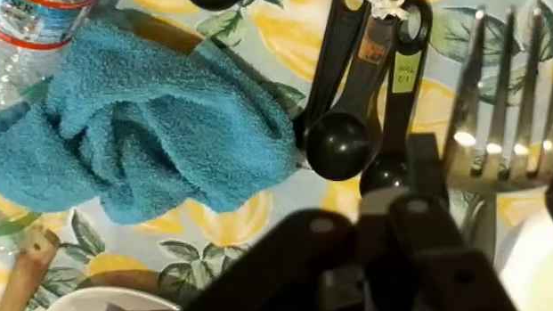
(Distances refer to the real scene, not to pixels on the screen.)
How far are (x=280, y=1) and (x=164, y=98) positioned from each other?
0.092m

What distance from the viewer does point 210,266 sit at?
53.3 centimetres

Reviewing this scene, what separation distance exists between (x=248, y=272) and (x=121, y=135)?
0.340 m

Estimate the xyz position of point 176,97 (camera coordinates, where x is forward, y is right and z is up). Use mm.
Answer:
(412, -60, 36)

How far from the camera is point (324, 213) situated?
123mm

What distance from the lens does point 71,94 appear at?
0.411 metres

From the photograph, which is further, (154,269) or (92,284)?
(92,284)

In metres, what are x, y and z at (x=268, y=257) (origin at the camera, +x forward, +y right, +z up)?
(0.112, -0.001, -0.017)

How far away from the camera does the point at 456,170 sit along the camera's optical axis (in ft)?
0.498

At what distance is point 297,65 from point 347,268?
0.301 metres

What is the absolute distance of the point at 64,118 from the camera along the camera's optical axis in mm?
423

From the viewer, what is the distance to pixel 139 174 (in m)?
0.442

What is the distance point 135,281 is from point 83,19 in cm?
24.2

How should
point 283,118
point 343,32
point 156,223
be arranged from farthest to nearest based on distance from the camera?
1. point 156,223
2. point 283,118
3. point 343,32

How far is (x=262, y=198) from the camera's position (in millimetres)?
477

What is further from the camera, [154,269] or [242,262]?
[154,269]

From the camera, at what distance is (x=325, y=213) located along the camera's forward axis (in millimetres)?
123
